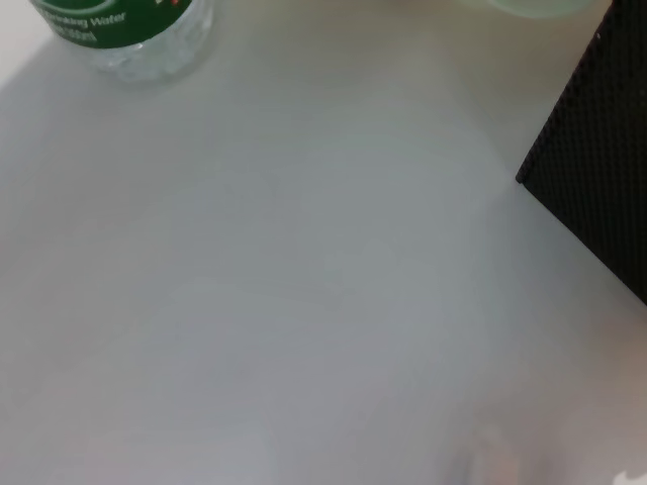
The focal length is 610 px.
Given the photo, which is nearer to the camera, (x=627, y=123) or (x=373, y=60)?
(x=627, y=123)

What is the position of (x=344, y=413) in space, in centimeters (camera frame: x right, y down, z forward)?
(0.4, 5.5, 19.8)

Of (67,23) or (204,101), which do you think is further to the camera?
(204,101)

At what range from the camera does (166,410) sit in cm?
20.2

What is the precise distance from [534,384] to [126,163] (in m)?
0.16

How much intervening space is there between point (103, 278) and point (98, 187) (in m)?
0.04

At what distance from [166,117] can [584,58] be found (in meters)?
0.15

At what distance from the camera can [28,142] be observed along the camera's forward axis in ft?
0.77

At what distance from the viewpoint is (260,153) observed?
227 mm

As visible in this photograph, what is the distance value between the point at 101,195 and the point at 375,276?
0.10m

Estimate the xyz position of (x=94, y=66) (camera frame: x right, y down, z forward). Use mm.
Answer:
(-89, -67, 233)

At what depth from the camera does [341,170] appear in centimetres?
22.3

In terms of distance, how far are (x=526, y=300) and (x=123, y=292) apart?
0.451 feet

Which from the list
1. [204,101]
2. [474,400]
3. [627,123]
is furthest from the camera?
[204,101]

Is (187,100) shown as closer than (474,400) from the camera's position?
No

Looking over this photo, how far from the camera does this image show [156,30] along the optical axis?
21.1cm

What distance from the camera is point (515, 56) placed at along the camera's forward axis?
231 millimetres

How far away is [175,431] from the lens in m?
0.20

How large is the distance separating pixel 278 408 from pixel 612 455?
0.10 metres

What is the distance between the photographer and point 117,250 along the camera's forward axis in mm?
220

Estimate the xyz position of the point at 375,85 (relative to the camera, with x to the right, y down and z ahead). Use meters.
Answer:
(0.017, -0.060, 0.232)

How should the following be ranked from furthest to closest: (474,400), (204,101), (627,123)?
(204,101) > (474,400) > (627,123)

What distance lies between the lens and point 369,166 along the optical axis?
223 millimetres
